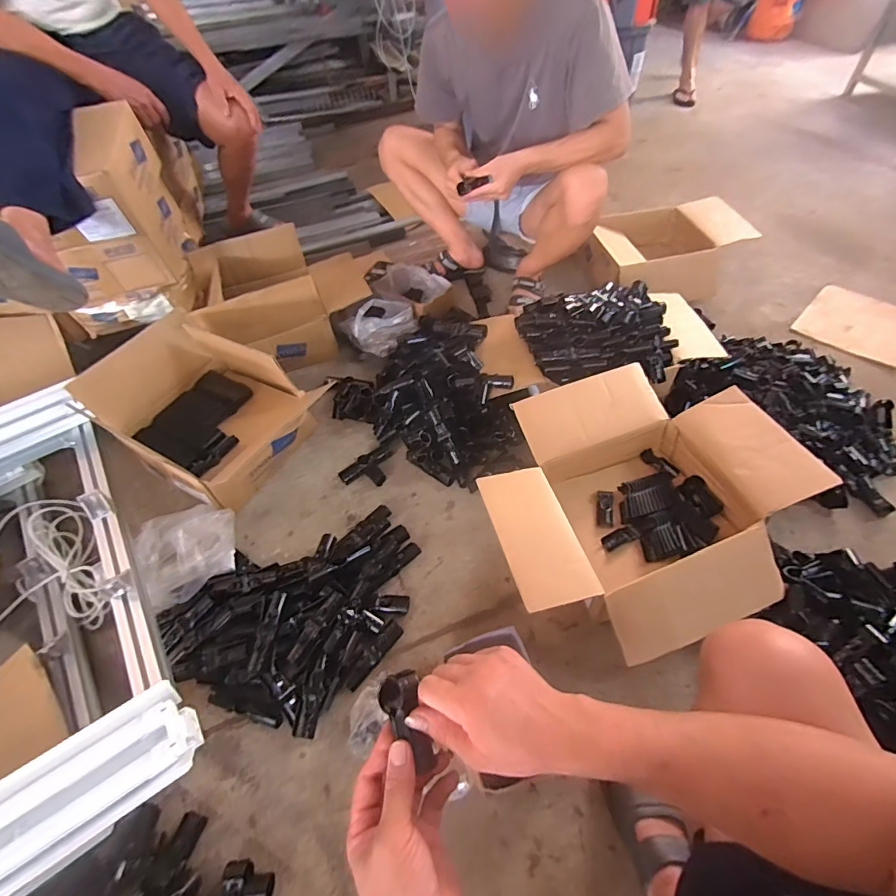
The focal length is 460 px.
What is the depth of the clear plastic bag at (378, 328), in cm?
126.1
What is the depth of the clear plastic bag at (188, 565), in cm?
88.1
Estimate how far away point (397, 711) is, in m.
0.406
